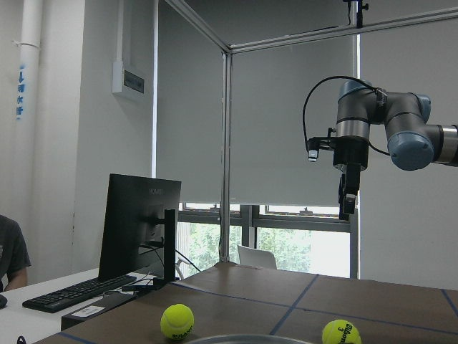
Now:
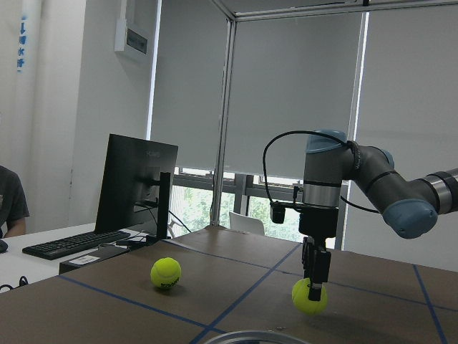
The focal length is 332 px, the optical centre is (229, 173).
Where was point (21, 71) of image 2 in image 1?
[20, 118]
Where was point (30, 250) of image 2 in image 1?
[31, 303]
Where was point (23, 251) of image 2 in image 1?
[24, 305]
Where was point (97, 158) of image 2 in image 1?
[99, 199]
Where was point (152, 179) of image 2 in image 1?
[156, 218]
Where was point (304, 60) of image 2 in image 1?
[300, 87]
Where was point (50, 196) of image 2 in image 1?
[52, 243]
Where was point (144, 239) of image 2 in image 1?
[151, 283]
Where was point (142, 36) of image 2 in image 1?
[138, 77]
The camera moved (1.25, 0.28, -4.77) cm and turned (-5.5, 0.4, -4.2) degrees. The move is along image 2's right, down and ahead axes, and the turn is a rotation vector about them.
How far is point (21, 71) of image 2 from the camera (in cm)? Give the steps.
In image 1: (20, 118)
Lens distortion: small
Corrected for the turn = (20, 118) rotated by (5.5, -0.4, 4.2) degrees = (18, 68)
Parallax in x = 18 - 21 = -3 px, too small to triangulate
Depth by eye ≈ 226.1 cm
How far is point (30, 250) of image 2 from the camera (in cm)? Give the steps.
In image 1: (31, 303)
Lens distortion: small
Corrected for the turn = (31, 303) rotated by (5.5, -0.4, 4.2) degrees = (26, 254)
Parallax in x = 26 - 30 = -4 px, too small to triangulate
Depth by eye ≈ 118.0 cm
